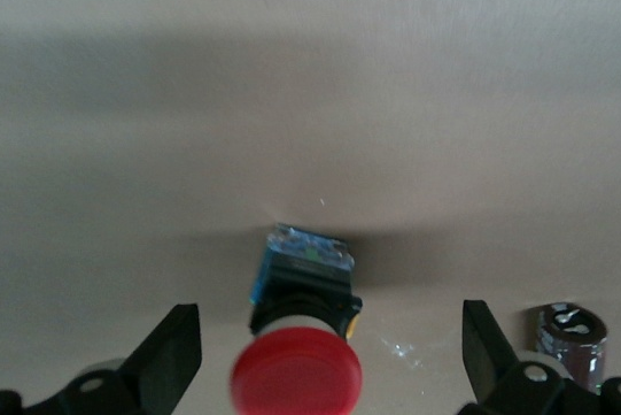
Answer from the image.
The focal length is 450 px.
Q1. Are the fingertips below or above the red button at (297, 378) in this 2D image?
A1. above

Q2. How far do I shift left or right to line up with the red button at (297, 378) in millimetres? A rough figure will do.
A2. 7 left

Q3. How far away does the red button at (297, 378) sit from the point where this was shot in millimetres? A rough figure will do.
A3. 123

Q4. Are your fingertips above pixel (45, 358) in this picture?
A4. yes

